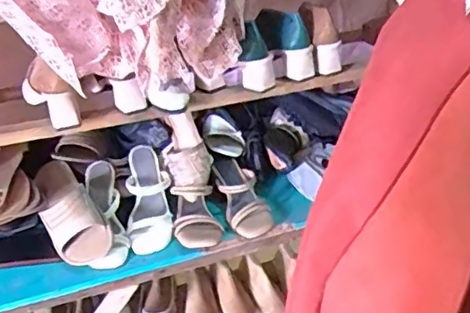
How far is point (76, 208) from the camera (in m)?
1.040
